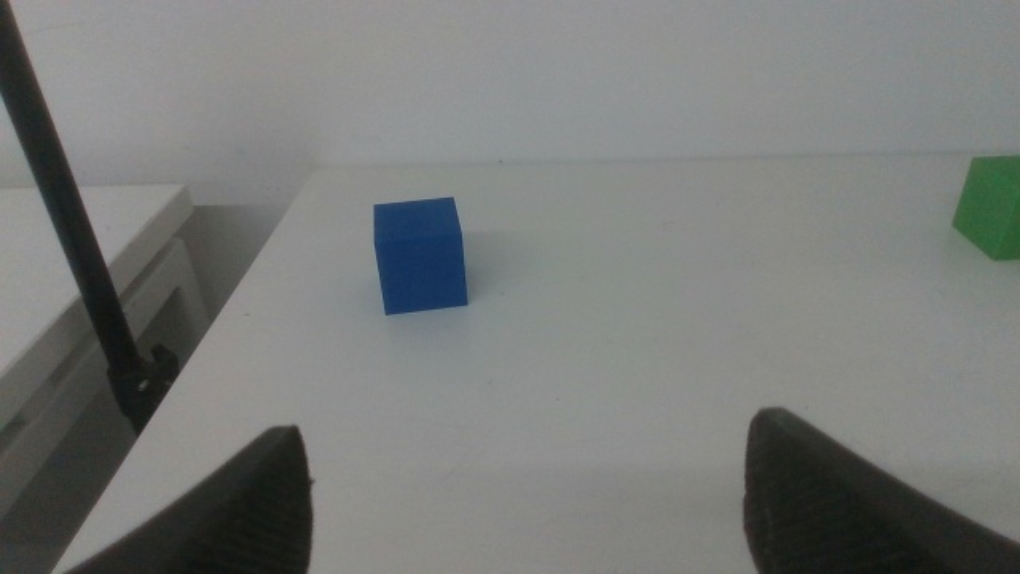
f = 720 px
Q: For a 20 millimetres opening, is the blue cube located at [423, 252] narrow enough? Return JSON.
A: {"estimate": false}
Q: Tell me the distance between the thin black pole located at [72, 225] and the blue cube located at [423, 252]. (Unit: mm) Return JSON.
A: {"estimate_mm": 215}
